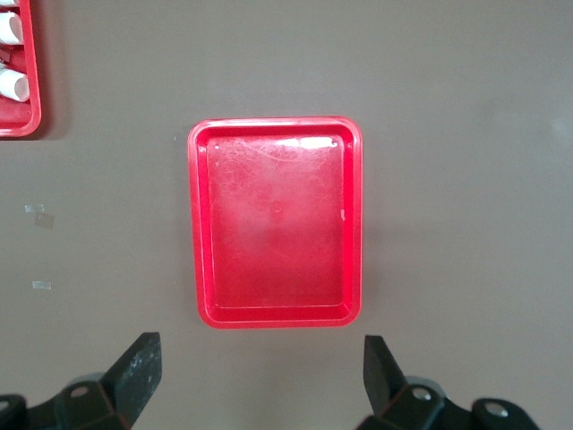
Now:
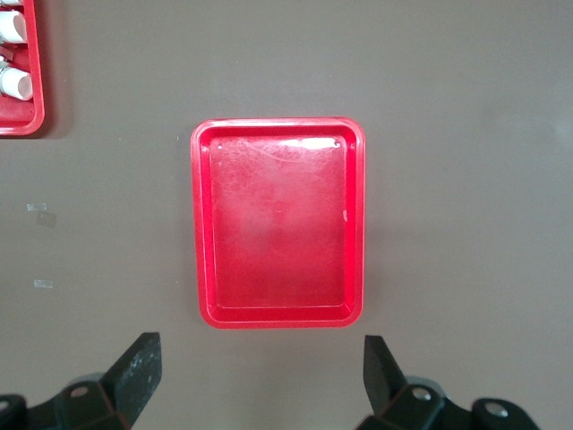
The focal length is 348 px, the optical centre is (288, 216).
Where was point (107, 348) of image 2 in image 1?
[106, 349]
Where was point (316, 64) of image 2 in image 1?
[313, 64]
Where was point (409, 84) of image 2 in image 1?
[406, 83]
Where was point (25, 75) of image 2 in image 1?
[22, 77]
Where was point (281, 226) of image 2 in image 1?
[279, 225]
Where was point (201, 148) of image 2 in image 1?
[199, 148]
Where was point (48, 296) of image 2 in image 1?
[47, 298]
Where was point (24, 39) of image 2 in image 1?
[20, 41]
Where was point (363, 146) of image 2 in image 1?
[360, 145]
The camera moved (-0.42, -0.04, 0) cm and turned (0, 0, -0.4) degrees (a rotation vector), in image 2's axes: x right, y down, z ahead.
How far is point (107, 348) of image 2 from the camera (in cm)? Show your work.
In image 1: (106, 349)
Lens distortion: small
Corrected for the turn = (106, 349) rotated by (0, 0, 0.4) degrees = (105, 348)
Parallax in x = 105 - 107 = -2 px, too small to triangulate
Estimated depth: about 60.2 cm
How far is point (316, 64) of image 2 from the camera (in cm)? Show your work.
In image 1: (313, 64)
Lens distortion: small
Corrected for the turn = (313, 64) rotated by (0, 0, 0.4) degrees = (314, 64)
Parallax in x = 314 - 316 = -2 px, too small to triangulate
Estimated depth: about 53.8 cm
